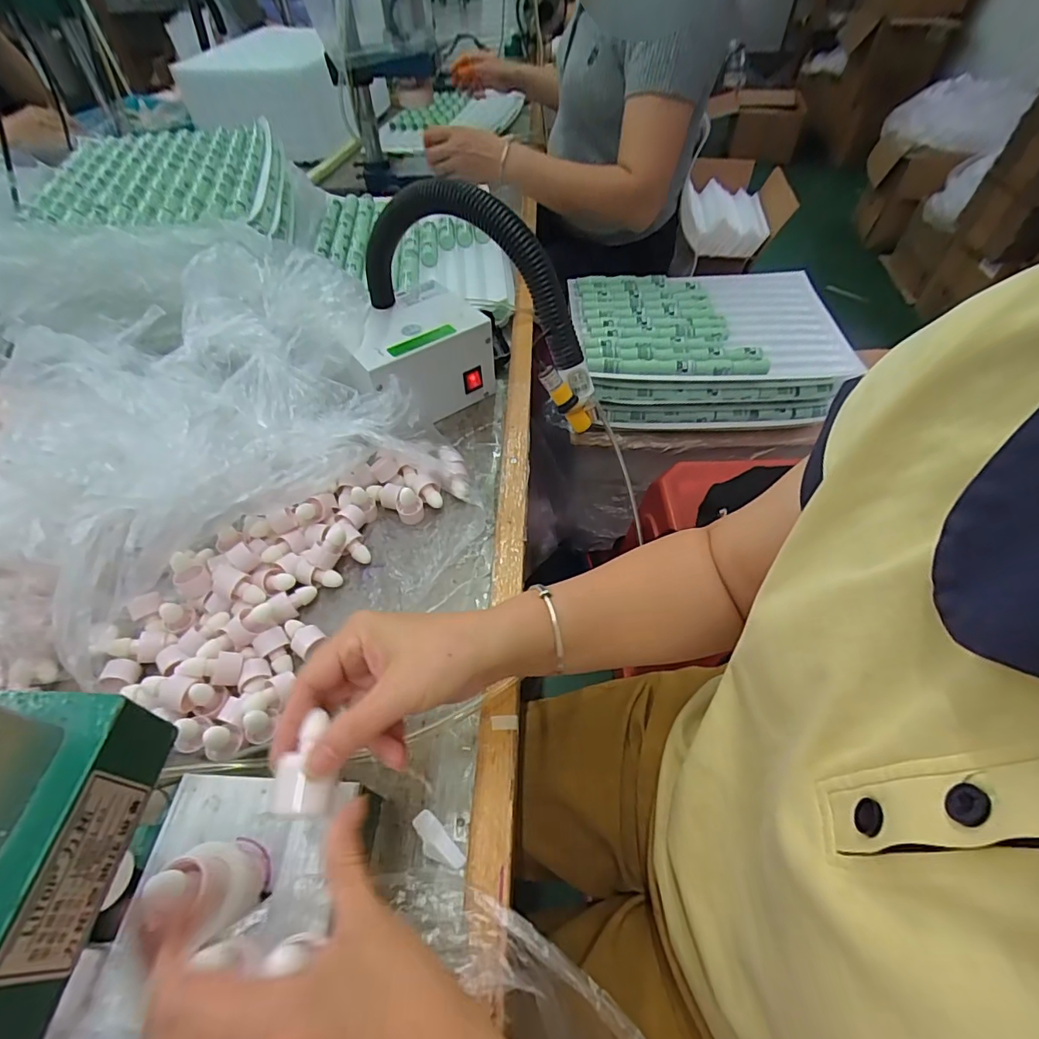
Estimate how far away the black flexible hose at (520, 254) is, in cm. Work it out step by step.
Opposite edges: (365, 272), (579, 342)
Actual size ≈ 21.6 cm
Apparent size = sqrt((579 - 365)^2 + (342 - 272)^2) = 225 px
Focal length ≈ 510 px
Depth = focal length * actual size / apparent size = 510 * 21.6 / 225 = 49.0 cm
